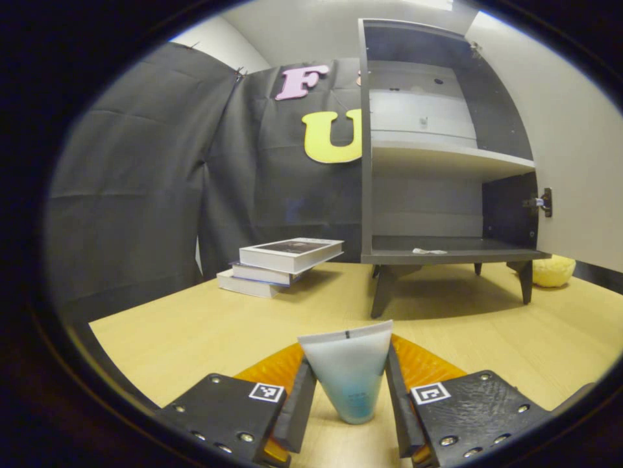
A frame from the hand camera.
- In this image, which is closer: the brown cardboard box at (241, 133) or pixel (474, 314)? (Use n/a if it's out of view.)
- n/a
- Where in the image do you see the table, and how far from the camera (in m)? (Use n/a if it's out of view.)
- (197, 325), 0.29 metres
- Where in the image do you see a cabinet, and how far from the camera (in m)? (Use n/a if it's out of view.)
- (444, 195), 0.48 metres
